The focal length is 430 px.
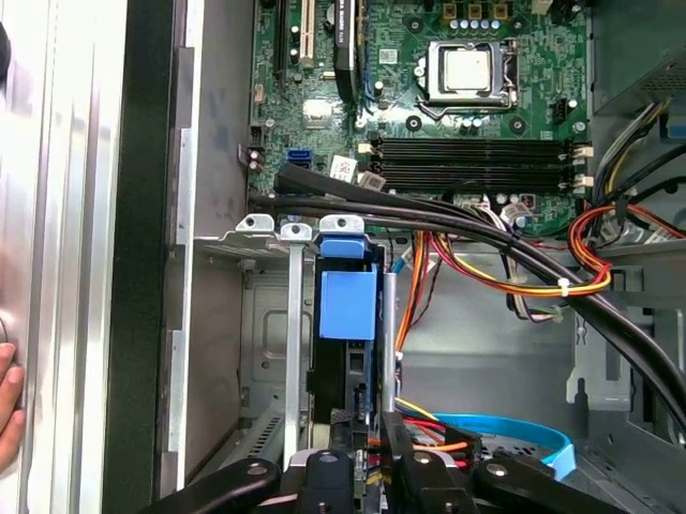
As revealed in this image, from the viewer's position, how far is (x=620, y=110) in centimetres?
30.4

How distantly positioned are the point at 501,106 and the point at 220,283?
0.231m

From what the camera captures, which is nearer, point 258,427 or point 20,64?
point 258,427

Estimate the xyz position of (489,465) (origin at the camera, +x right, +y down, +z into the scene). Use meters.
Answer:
(0.037, 0.051, 0.106)

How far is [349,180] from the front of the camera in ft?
0.777

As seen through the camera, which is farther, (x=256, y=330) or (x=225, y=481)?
(x=256, y=330)

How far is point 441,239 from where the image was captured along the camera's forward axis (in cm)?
24.5

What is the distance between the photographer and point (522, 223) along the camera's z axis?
0.970 ft

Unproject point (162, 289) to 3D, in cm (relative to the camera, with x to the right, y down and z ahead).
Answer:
(-6.5, 1.0, 15.1)

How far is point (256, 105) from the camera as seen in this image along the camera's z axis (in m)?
0.312

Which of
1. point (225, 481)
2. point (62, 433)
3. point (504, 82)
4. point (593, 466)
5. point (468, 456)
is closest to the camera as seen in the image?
point (225, 481)

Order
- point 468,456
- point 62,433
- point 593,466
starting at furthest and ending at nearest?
1. point 62,433
2. point 593,466
3. point 468,456

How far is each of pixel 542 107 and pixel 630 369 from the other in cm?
18.7

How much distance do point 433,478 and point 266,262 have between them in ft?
0.781

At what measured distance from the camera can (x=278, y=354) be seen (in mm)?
316

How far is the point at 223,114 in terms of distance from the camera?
26.2cm

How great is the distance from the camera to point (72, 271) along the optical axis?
1.096 ft

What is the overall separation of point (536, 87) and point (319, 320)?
0.254 meters

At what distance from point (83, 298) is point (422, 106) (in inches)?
11.82

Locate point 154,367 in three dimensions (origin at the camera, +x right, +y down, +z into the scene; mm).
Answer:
(-66, 37, 149)

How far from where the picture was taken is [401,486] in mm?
104

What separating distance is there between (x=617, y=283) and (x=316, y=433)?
21.7 centimetres
